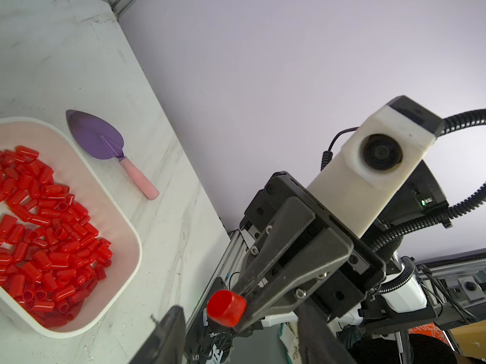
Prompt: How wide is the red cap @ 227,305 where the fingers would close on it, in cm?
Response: Just about 1.6 cm.

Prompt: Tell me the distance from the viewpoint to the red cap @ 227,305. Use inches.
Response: The depth is 3.9 in.

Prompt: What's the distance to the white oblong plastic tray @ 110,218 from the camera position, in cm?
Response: About 37.0 cm from the camera.

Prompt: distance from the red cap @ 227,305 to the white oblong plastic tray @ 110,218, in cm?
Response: Roughly 34.1 cm in a straight line.

